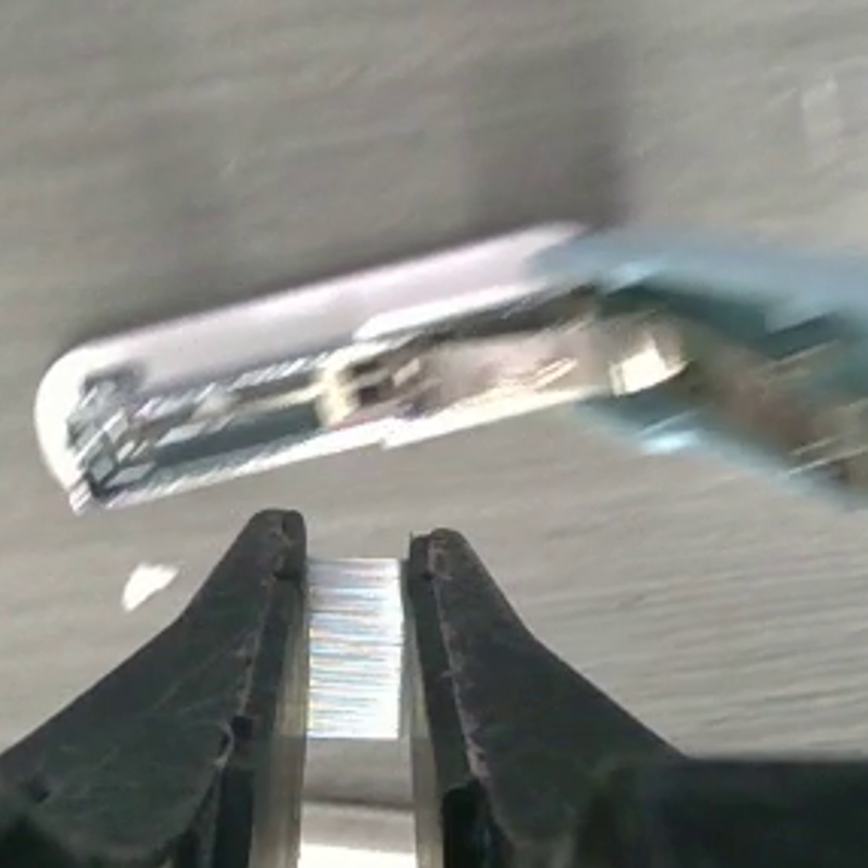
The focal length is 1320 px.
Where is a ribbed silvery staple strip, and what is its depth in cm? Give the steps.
Position in the image: (350, 602)
Edges: (355, 559), (355, 739)
Apparent span = 739 - 559 = 180 px
Actual span ≈ 2.0 cm
Depth = focal length * actual span / apparent span = 1320 * 2.0 / 180 = 14.7 cm
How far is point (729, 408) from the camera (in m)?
0.179
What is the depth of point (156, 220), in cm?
23.8
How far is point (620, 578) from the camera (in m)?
0.256
